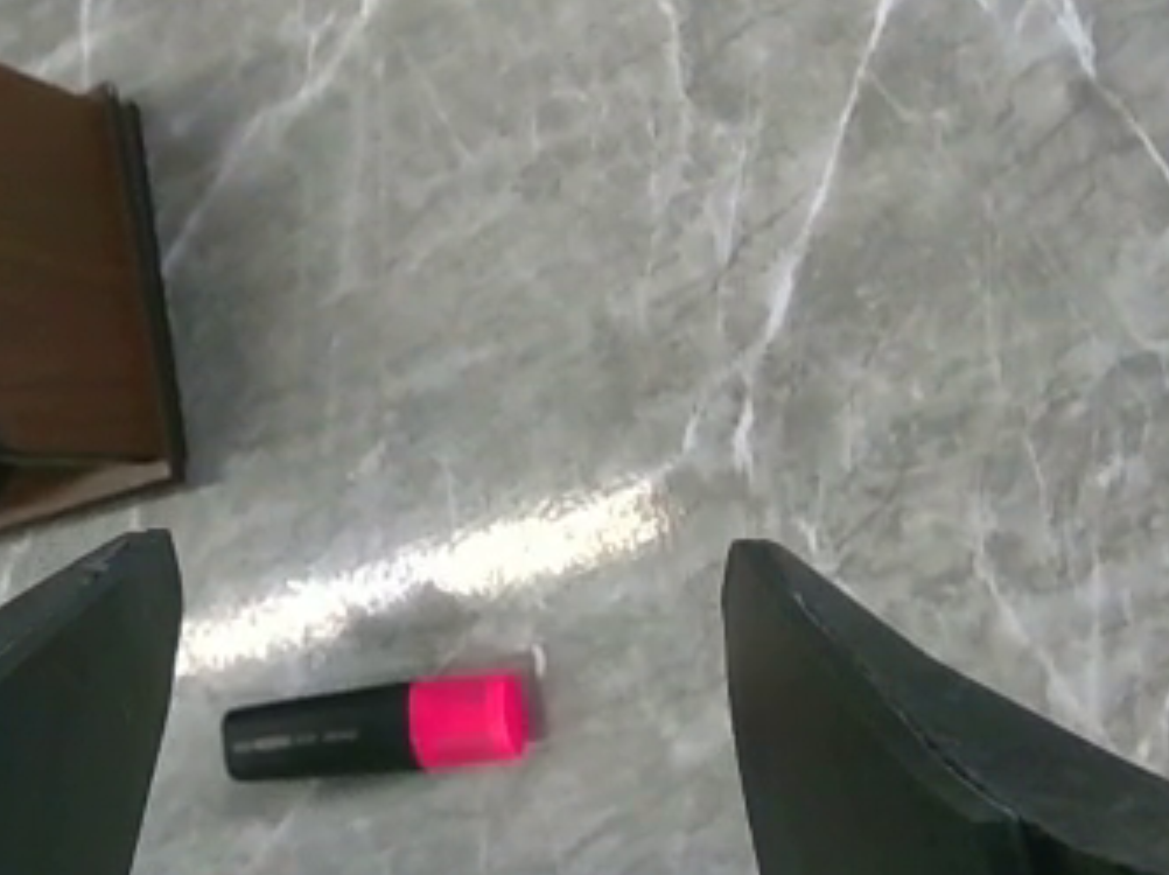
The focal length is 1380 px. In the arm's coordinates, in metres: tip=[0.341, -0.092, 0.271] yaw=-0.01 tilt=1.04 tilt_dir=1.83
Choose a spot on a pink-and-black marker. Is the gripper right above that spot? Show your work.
Pink-and-black marker: at (460, 719)
Going straight down, the gripper lands at: (869, 551)
Gap right in the image ≈ -0.118 m
Gap up in the image ≈ -0.051 m
Image right, in the arm's axes = (cos(yaw), sin(yaw)) = (cos(-0.01), sin(-0.01)) = (1.000, -0.010)
Image up, in the arm's axes = (-sin(yaw), cos(yaw)) = (0.010, 1.000)
Move = gap right × image right + gap up × image up = -0.118 × (1.000, -0.010) + (-0.051) × (0.010, 1.000) = (-0.119, -0.050) m
Goal = tip + move = (0.341, -0.092) + (-0.119, -0.050) = (0.222, -0.142) m
Length of the move = √((-0.119)² + (-0.050)²) = 0.129 m
Lined up (within 0.02 m)? 0.129 ≥ 0.02, so no
